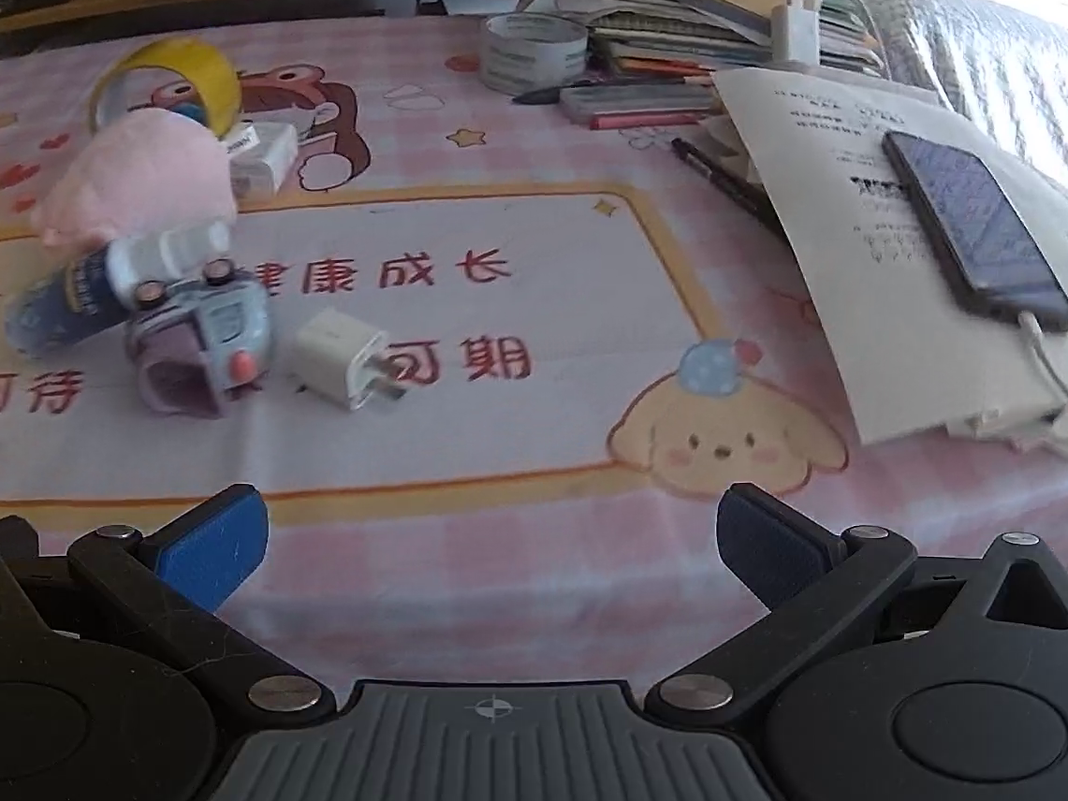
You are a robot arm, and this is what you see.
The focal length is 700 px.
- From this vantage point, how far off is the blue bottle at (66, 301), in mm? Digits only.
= 255
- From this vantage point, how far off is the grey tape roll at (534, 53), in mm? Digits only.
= 482
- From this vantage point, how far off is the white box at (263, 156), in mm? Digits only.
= 367
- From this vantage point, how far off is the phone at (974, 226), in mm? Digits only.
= 298
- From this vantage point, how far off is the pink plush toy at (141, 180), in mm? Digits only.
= 287
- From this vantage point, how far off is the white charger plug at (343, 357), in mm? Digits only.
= 258
